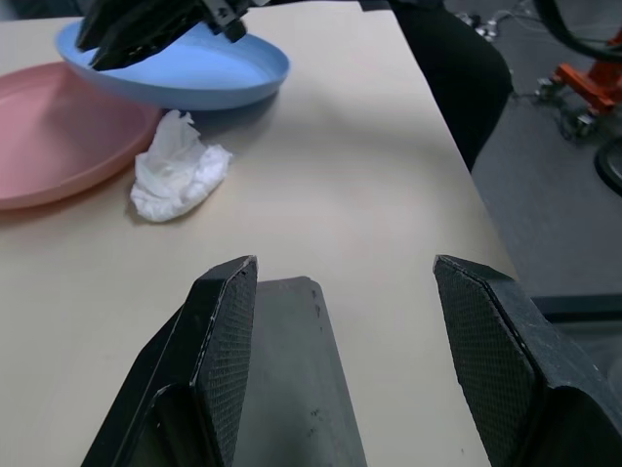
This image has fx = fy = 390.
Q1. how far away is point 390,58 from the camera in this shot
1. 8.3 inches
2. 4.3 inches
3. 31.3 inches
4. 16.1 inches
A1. 4

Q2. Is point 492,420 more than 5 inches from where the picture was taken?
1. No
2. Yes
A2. 1

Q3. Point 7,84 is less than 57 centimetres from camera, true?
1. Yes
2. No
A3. 1

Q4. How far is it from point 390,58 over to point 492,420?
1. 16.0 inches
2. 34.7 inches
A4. 1

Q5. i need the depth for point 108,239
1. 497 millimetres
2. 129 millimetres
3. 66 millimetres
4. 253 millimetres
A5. 4

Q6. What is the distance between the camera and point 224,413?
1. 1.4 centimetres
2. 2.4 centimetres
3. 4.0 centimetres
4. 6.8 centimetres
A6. 4

